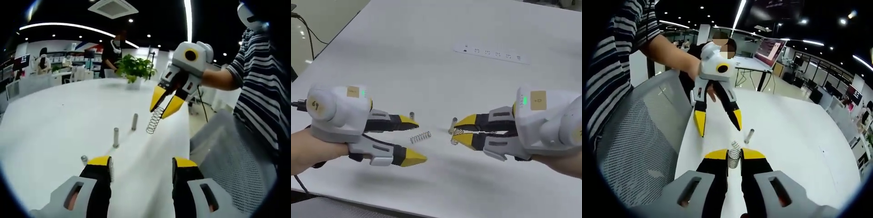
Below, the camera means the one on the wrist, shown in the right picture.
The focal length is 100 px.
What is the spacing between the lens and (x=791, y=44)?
404.5cm

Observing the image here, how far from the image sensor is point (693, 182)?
4.6 cm

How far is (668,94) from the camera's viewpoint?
254 millimetres

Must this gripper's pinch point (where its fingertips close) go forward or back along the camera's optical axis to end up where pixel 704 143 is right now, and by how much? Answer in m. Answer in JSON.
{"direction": "forward", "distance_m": 0.132}

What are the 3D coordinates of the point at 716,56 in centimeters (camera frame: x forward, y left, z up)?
(17.1, 2.9, 10.1)

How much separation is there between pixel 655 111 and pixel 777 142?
0.397 meters

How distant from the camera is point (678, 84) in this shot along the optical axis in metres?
0.300

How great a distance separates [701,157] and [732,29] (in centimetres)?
617.0

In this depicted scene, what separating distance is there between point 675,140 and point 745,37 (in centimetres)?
605.1

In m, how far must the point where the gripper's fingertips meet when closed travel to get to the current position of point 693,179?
0.084

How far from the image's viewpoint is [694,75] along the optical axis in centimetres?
22.6

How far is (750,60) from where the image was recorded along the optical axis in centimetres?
72.7

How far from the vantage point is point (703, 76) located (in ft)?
0.651

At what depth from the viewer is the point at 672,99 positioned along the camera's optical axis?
10.82 inches

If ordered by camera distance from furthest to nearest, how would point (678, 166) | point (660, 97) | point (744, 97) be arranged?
point (744, 97) > point (660, 97) > point (678, 166)

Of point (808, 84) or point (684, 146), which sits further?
point (808, 84)

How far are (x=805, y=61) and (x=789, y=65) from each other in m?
1.186

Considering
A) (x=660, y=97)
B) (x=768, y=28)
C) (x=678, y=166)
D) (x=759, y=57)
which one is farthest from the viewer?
(x=768, y=28)

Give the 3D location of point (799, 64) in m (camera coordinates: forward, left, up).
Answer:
(3.949, -3.734, 2.373)

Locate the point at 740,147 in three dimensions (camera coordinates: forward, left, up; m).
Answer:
(0.267, -0.027, -0.117)

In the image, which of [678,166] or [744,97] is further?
[744,97]

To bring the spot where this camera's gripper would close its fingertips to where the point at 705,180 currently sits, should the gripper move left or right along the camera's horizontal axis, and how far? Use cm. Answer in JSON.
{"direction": "left", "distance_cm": 2.1}

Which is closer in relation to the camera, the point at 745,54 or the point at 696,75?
the point at 696,75

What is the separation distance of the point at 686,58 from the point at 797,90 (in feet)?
16.407

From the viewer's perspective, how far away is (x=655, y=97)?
20.1cm

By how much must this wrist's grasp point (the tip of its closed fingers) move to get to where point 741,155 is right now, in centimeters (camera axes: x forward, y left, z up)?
(-3.0, -0.7, 0.9)

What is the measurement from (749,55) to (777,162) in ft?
18.802
